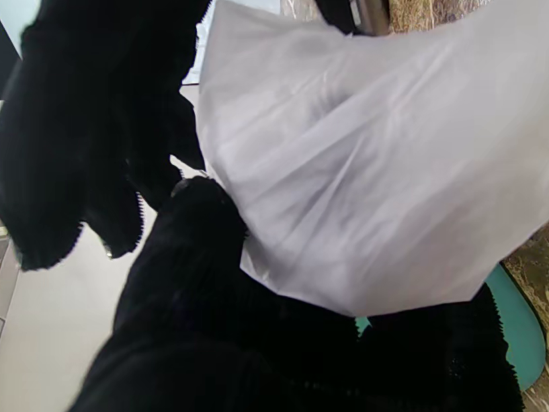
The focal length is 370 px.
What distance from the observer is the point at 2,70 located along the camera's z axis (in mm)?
2692

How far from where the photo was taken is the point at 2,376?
0.62m

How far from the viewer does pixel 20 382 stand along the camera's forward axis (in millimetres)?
619

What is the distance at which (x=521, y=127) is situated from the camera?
8.2 cm

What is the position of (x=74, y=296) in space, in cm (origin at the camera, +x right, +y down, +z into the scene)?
(-39.1, 17.8, 72.6)

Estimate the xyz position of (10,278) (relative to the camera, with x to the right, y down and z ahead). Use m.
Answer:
(-0.532, 0.146, 0.748)

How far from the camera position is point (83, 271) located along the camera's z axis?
0.76 m

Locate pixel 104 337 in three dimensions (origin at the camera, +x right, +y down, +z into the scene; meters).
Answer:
(-0.311, 0.240, 0.674)

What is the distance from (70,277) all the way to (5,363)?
17.8cm

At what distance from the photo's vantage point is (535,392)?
281 millimetres

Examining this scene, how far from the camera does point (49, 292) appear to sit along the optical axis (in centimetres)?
72.9

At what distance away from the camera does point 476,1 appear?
28.2cm

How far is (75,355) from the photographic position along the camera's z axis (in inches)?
25.67
